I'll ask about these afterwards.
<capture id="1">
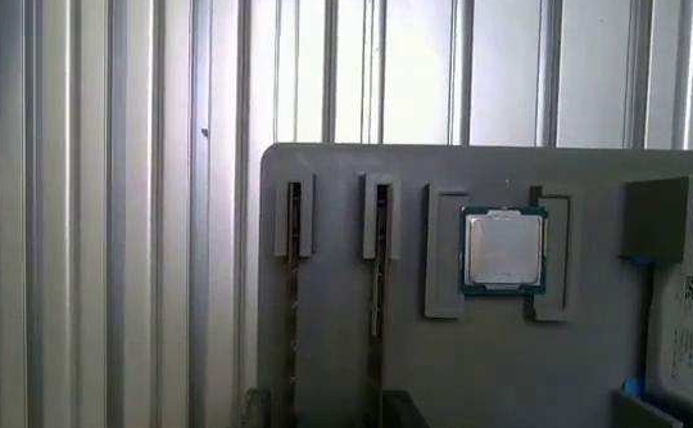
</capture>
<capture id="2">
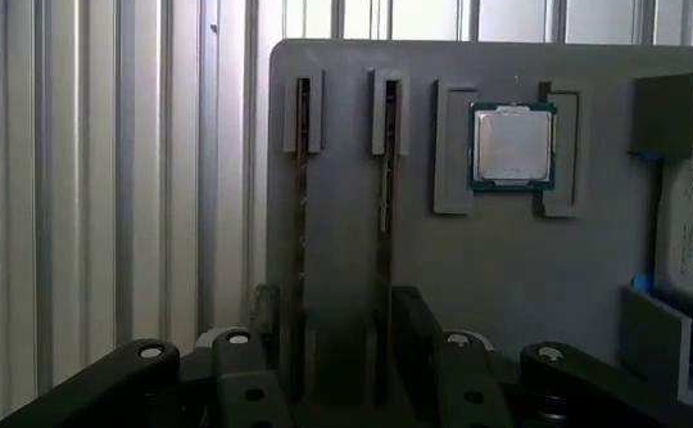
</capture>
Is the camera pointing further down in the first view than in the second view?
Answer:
no
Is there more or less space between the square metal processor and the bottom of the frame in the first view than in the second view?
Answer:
less
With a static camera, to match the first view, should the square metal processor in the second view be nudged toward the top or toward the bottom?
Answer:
toward the bottom
